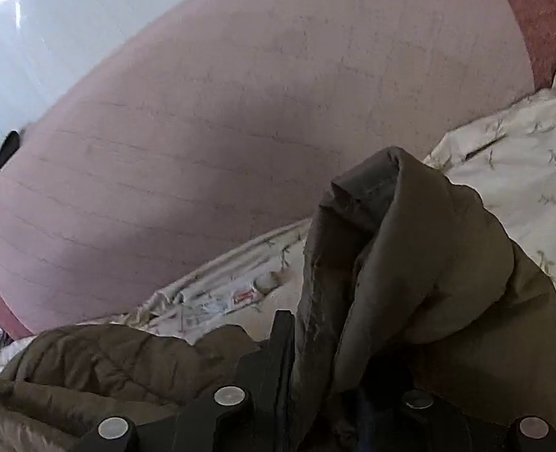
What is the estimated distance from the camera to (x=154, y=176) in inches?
12.72

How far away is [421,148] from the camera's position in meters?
0.314

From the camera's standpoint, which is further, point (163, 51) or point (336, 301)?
point (163, 51)

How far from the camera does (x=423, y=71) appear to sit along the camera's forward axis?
28.5 centimetres

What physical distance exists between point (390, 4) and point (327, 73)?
86 millimetres

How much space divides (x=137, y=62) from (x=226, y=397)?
349 millimetres

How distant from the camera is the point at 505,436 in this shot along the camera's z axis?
5.9 centimetres

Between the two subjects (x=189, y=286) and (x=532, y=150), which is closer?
(x=532, y=150)

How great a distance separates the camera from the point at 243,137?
310mm

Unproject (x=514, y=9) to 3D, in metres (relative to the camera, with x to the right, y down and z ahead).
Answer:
(0.213, -0.202, 0.258)

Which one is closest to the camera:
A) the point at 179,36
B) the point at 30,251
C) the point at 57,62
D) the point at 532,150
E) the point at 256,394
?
the point at 256,394

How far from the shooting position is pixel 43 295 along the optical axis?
37.7cm

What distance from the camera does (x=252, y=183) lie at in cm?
32.6

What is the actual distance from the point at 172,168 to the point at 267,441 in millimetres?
285

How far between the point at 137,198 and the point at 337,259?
28.5 centimetres

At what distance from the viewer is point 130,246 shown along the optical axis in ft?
1.138

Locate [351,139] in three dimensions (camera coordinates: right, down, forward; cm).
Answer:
(6.2, -7.3, 31.1)

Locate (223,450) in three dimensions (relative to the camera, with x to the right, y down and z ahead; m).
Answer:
(-0.011, 0.042, 0.062)

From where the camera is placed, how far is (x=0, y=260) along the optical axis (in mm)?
377

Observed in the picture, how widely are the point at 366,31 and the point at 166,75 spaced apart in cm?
17.8

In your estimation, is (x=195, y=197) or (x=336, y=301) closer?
(x=336, y=301)

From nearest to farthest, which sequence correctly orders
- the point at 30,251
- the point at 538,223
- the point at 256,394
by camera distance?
the point at 256,394 < the point at 538,223 < the point at 30,251
